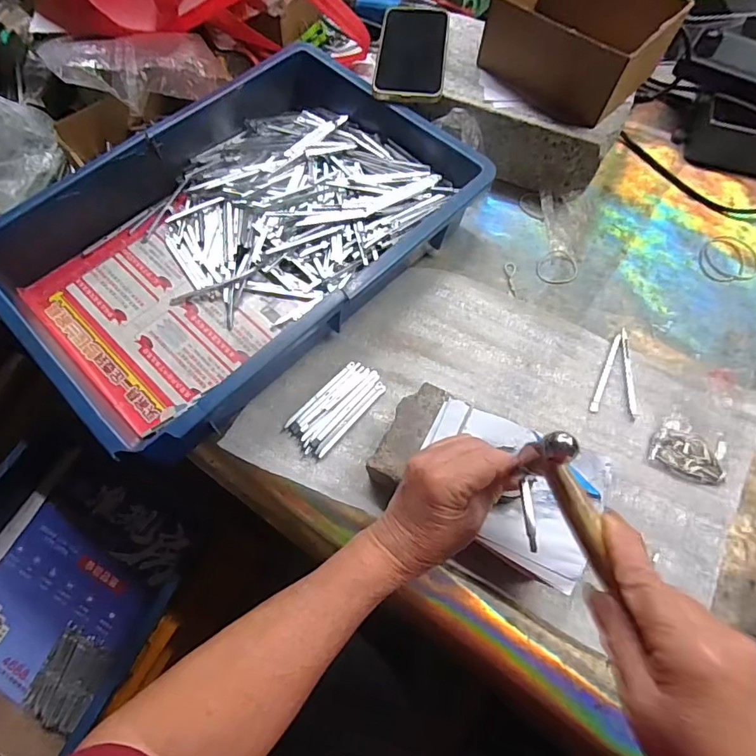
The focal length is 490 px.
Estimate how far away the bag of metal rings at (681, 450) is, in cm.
42.0
